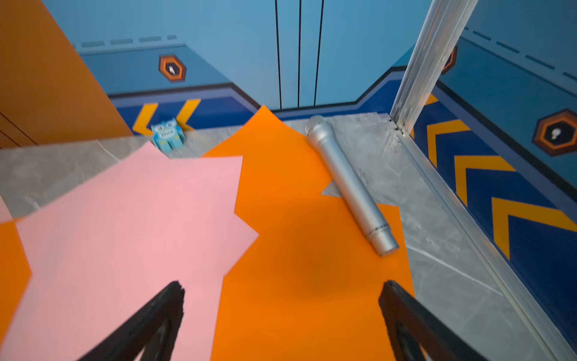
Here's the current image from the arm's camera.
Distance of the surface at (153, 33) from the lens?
32.0 cm
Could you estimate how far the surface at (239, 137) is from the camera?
40.5 cm
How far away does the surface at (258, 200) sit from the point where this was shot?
31.2 cm
